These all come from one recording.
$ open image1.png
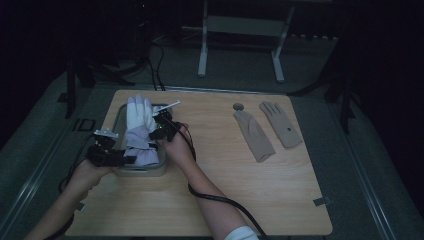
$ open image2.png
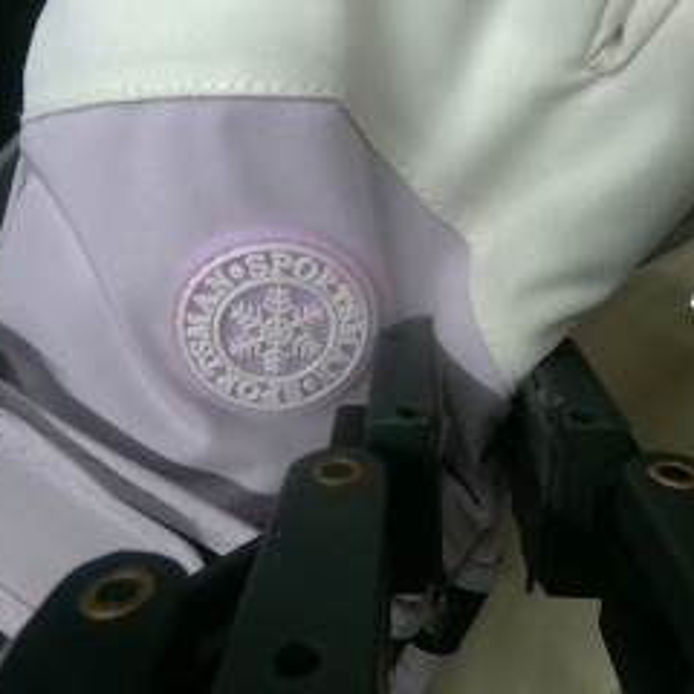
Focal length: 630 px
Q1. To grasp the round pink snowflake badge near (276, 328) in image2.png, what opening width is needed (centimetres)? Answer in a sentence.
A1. My estimate is 2.8 centimeters.

